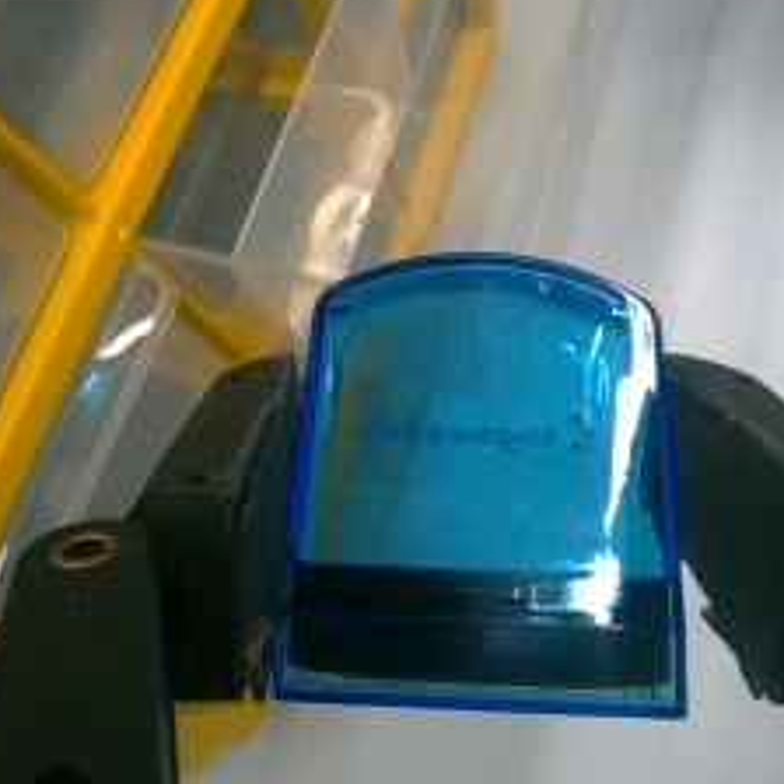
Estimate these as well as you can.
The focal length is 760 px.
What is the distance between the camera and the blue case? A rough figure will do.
approx. 0.09 m
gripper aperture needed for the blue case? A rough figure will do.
approx. 0.04 m
